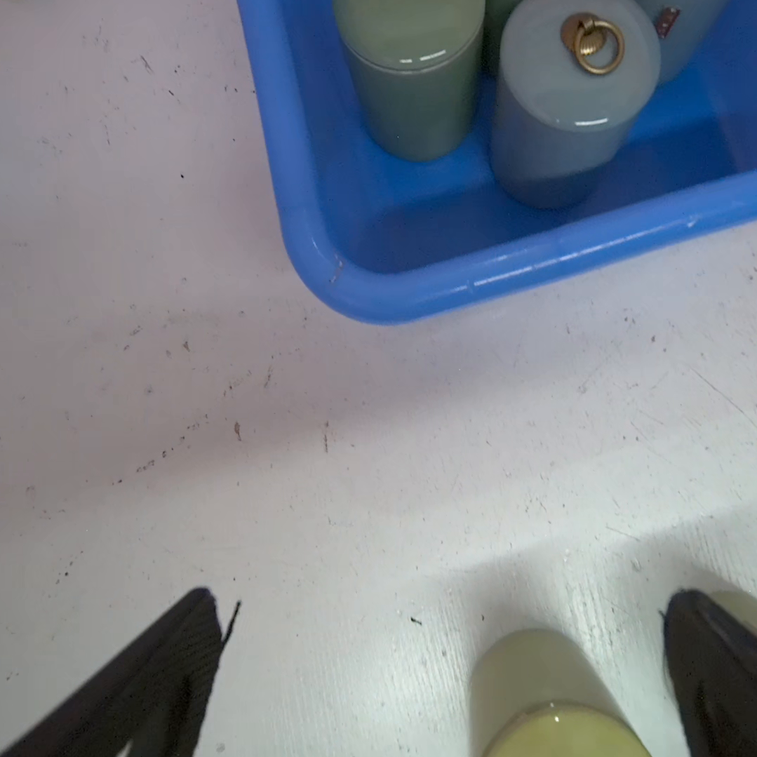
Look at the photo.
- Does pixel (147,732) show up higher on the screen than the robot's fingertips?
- no
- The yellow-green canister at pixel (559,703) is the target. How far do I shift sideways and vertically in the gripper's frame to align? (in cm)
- 4.9 cm right / 12.1 cm down
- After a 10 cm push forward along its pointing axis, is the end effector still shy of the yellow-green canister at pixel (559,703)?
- no
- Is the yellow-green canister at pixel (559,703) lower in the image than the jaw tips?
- yes
